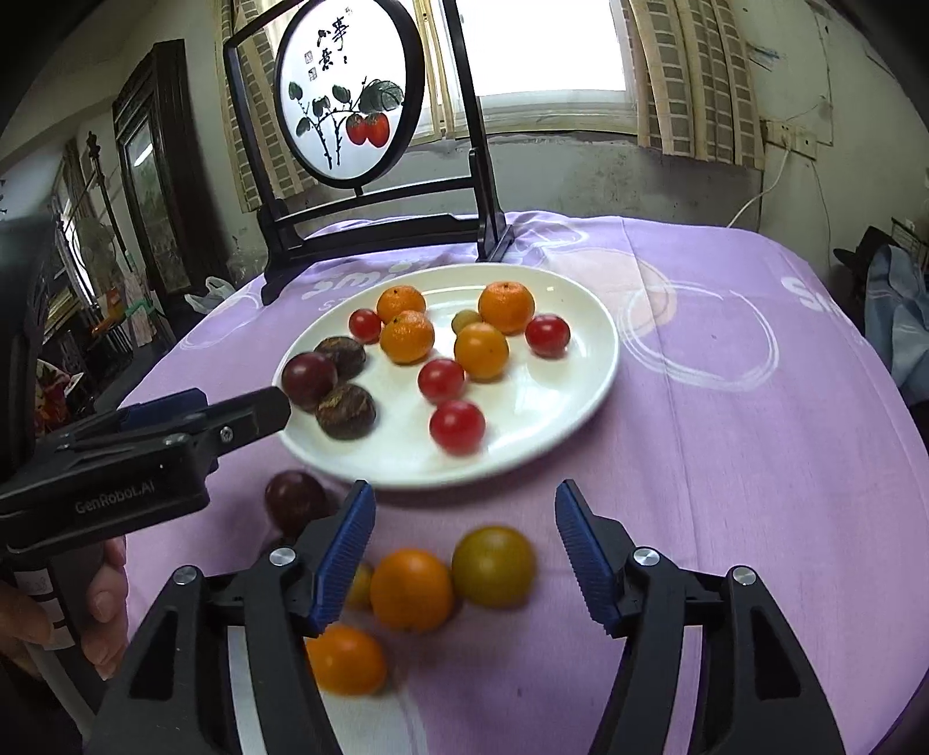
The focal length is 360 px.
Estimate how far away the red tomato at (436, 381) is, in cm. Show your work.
Real size ≈ 3.1 cm
Edge pixels: (419, 388), (464, 372)
Apparent size = √((464 − 419)² + (388 − 372)²) = 48 px
Depth = focal length × real size ÷ apparent size = 360 × 3.1 ÷ 48 = 23.2 cm
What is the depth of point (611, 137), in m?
0.710
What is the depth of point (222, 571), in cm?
16.7
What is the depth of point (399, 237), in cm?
43.4
